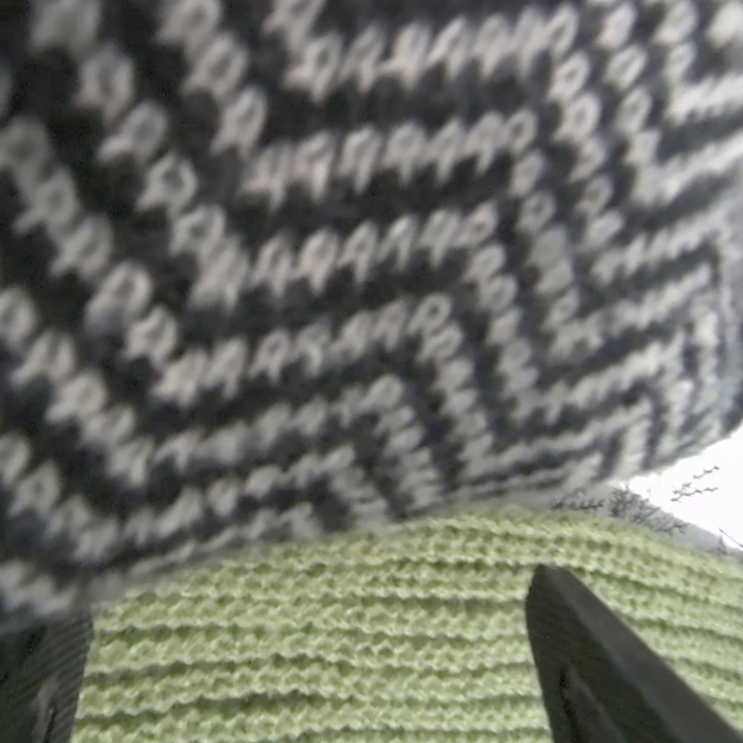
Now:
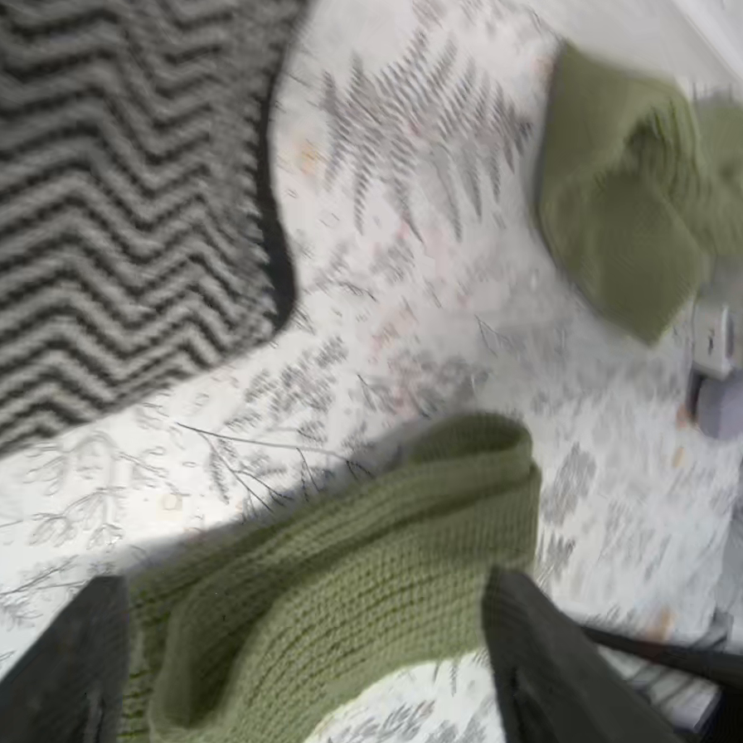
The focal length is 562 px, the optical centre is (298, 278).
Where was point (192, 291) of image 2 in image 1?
[662, 344]
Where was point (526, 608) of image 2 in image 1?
on the gripper
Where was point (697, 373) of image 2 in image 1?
out of view
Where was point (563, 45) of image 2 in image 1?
out of view
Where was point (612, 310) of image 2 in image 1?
out of view
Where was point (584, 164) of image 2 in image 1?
out of view
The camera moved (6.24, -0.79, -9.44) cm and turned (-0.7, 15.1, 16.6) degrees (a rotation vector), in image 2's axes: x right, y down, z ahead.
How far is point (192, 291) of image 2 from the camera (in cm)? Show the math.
Match in image 1: (662, 344)
Lens distortion: small
Corrected for the turn = (662, 344) rotated by (0.7, -15.1, -16.6) degrees = (482, 255)
Parallax in x = 482 - 192 = 290 px
Pixels from centre = 482 - 298 = 184 px
Depth = (focal length * move right - pixels from centre * move ahead) / parallax = (562 * 6.24 - 184 * (-9.44)) / 290 = (3506.88 - (-1736.96)) / 290 = 5243.84 / 290 = 18.1 cm
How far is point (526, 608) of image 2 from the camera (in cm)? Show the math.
Match in image 1: it moves with the camera, so can't triangulate
Depth ~ 7.9 cm
